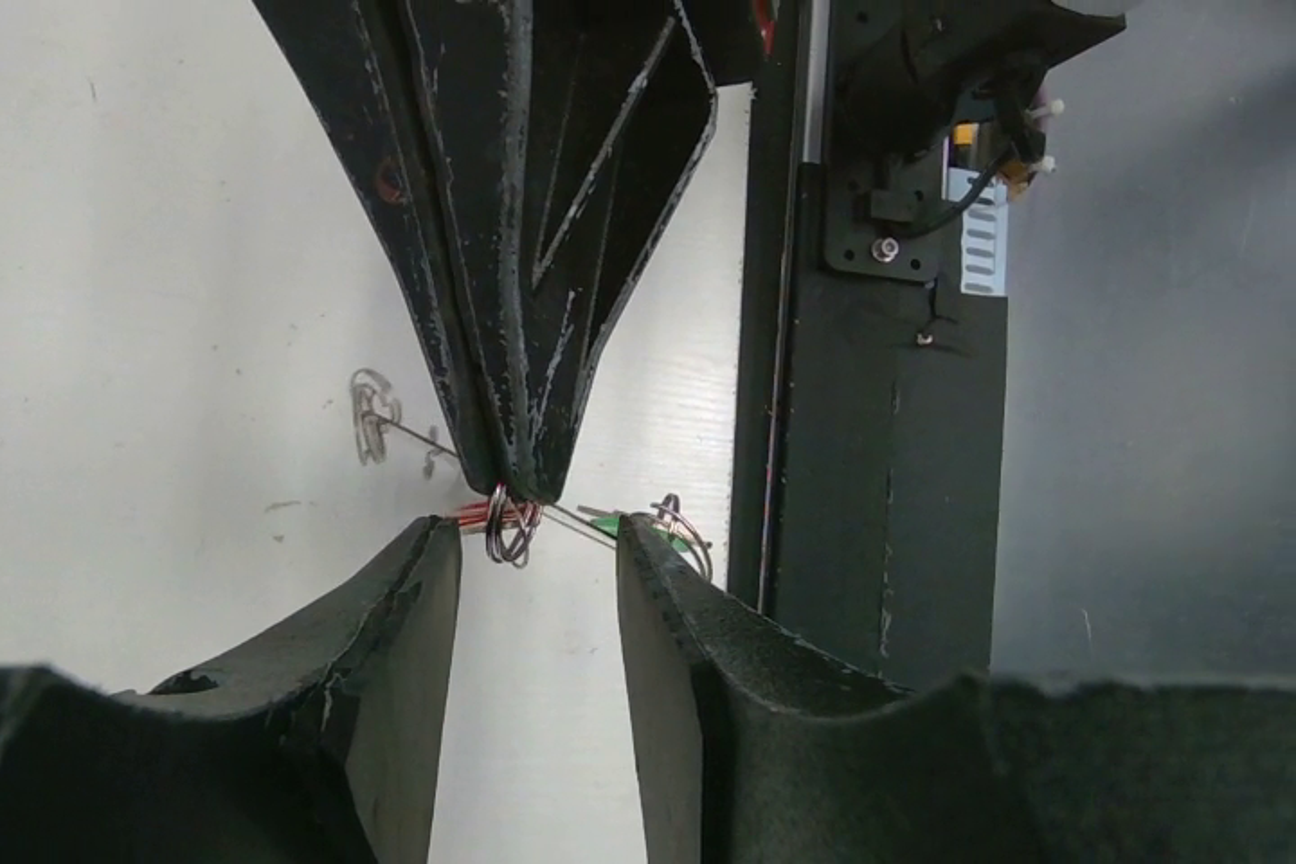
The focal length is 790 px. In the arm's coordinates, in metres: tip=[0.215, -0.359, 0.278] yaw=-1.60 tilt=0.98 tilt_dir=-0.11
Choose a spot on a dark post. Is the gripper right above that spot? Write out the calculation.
Dark post: pixel (870, 452)
Spot straight below the gripper: (480, 524)
Offset right in the image: about 0.216 m
Offset up in the image: about 0.040 m
Image right, in the arm's axes = (cos(yaw), sin(yaw)) = (cos(-1.60), sin(-1.60)) = (-0.029, -1.000)
Image up, in the arm's axes = (-sin(yaw), cos(yaw)) = (1.000, -0.029)
Move = offset right * image right + offset up * image up = 0.216 * (-0.029, -1.000) + 0.040 * (1.000, -0.029) = (0.034, -0.217) m
Goal = tip + move = (0.215, -0.359) + (0.034, -0.217) = (0.249, -0.576) m
Length of the move = sqrt(0.034^2 + (-0.217)^2) = 0.220 m
Lined up (within 0.02 m)? 0.220 >= 0.02, so no
